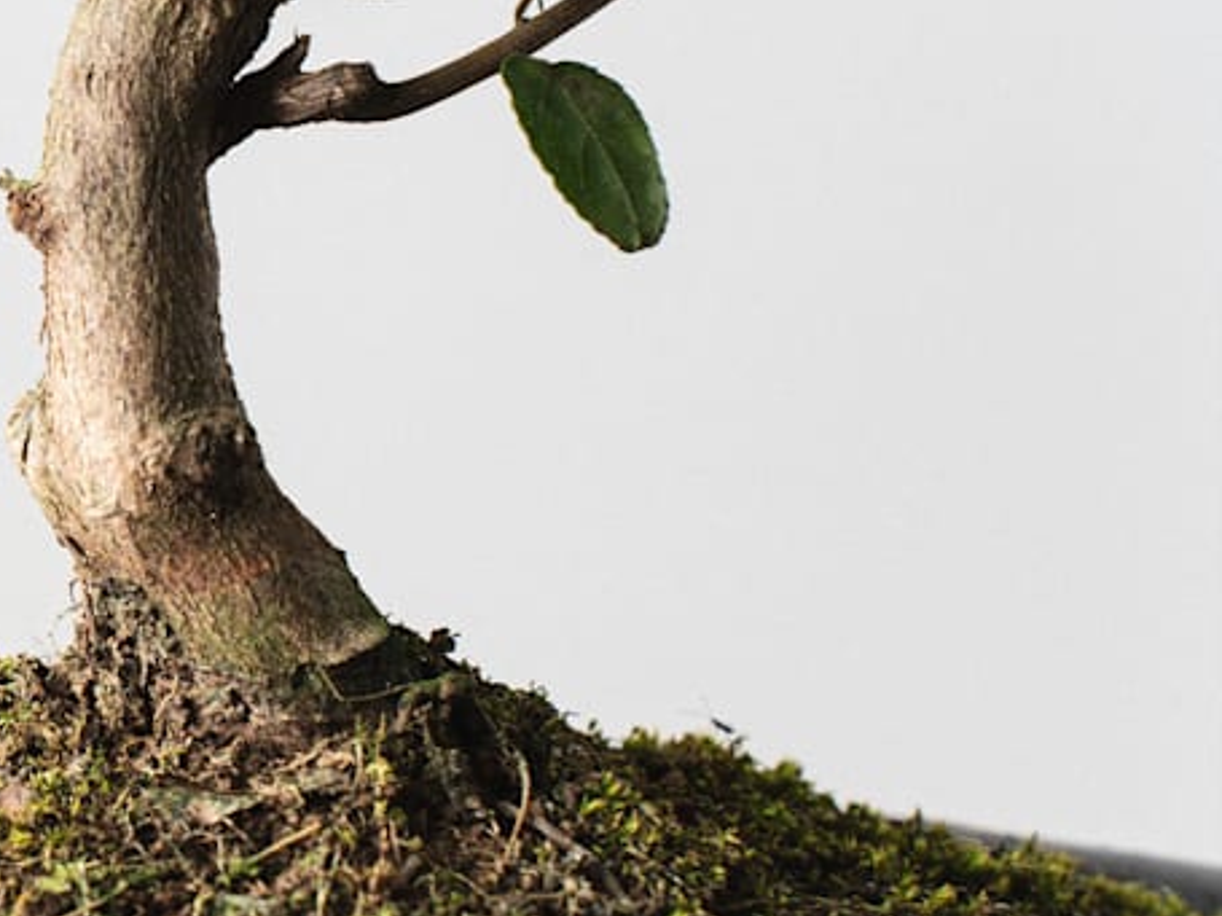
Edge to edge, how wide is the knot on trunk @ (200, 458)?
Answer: Close to 0.012 m.
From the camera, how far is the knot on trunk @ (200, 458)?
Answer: I'd estimate 0.343 m.
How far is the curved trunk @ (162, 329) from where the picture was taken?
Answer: Looks like 0.348 m.
